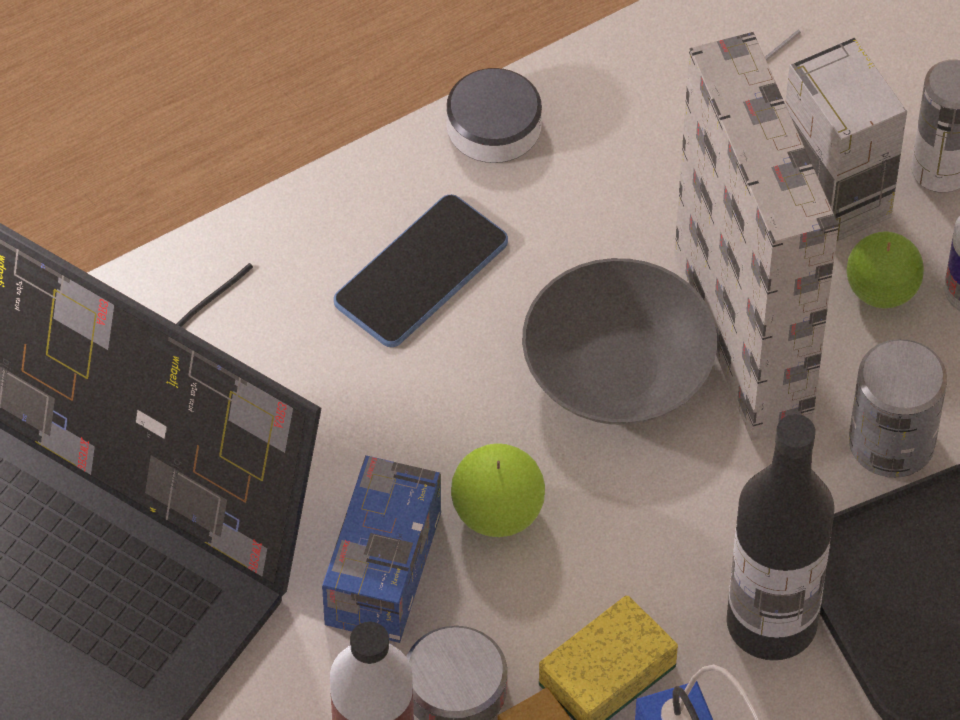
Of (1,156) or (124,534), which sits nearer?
(124,534)

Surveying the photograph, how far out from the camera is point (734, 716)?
337.2 cm

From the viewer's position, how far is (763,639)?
3372mm

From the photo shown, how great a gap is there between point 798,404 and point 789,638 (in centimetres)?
22.3

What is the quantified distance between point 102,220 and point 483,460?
112.0cm

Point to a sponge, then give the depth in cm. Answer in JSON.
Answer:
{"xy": [608, 662], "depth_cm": 335.6}

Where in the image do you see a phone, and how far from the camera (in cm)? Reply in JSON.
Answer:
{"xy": [420, 270], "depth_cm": 359.7}

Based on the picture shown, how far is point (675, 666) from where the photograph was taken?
3.393 m

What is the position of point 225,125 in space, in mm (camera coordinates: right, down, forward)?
(-278, -256, 4503)

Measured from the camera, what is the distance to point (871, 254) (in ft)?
11.630

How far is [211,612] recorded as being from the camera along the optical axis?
11.186ft

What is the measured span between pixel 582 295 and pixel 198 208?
0.970 metres

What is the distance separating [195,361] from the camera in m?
3.318

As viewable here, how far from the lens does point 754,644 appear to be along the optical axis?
11.105ft

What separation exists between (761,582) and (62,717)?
0.580 metres

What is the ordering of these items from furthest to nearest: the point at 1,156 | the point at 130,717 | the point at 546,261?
the point at 1,156 → the point at 546,261 → the point at 130,717

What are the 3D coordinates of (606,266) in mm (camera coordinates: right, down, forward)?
(109, -81, 3558)

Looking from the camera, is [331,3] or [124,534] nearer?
[124,534]

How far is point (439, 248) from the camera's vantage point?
3.609 metres
